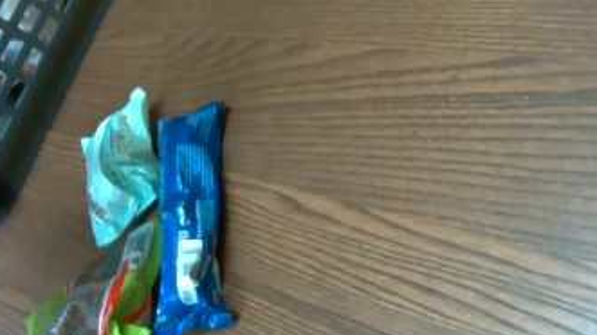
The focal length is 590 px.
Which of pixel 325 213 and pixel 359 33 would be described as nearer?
pixel 325 213

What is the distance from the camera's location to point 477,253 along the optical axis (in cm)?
34.0

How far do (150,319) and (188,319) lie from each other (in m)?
0.044

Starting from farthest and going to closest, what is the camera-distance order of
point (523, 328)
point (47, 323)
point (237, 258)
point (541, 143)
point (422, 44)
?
point (47, 323), point (237, 258), point (422, 44), point (541, 143), point (523, 328)

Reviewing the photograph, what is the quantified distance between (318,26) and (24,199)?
37.6 cm

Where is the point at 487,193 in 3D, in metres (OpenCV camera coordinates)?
(0.117, 0.016, 0.349)

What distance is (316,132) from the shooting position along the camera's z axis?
1.453 feet

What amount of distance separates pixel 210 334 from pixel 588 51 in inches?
12.72

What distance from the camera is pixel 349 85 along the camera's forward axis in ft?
1.446

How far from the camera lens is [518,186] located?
1.112 feet

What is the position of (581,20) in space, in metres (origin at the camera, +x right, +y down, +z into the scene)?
(0.178, -0.092, 0.351)

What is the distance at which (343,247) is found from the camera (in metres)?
0.395

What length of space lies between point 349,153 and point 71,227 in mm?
305

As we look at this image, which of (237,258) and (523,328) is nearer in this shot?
(523,328)

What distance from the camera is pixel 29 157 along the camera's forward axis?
0.650 m

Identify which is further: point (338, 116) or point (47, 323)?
point (47, 323)

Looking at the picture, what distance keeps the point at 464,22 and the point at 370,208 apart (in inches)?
5.73

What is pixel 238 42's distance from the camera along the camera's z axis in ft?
1.745

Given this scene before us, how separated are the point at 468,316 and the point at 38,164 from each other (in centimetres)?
49.9

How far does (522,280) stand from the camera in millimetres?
319

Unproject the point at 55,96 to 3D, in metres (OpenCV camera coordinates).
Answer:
(-0.260, -0.077, 0.655)

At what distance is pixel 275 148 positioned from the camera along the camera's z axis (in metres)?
0.462

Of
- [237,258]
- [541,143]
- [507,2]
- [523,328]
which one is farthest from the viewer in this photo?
[237,258]
